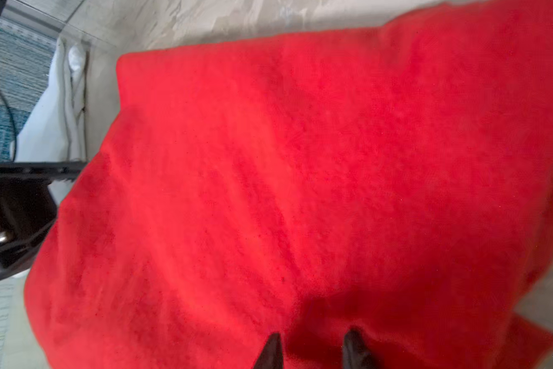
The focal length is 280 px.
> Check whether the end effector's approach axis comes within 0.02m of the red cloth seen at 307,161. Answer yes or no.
No.
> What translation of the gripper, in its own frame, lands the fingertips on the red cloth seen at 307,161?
0.001m to the left, 0.050m up, 0.036m forward.
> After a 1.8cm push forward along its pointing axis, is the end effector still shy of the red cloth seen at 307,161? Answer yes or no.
Yes.
